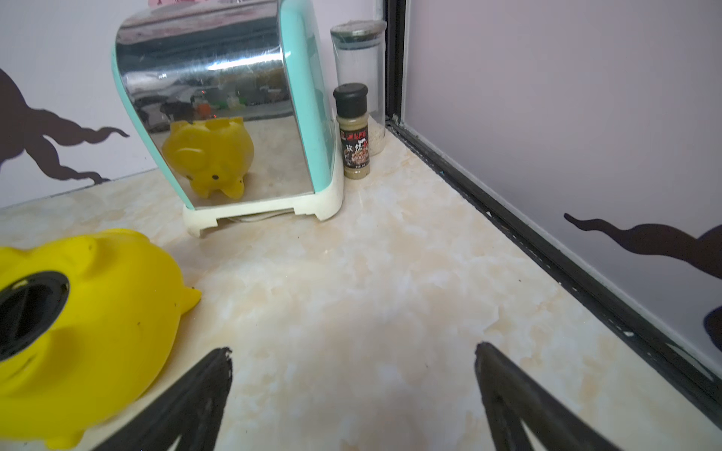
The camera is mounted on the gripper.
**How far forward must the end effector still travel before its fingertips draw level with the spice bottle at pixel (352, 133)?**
around 26.4 cm

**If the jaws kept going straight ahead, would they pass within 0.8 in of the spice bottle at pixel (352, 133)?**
no

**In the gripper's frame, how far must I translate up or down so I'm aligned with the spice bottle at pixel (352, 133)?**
up 3.4 cm

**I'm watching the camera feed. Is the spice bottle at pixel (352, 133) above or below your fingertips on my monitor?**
above

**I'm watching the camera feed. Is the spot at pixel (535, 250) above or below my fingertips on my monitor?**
above

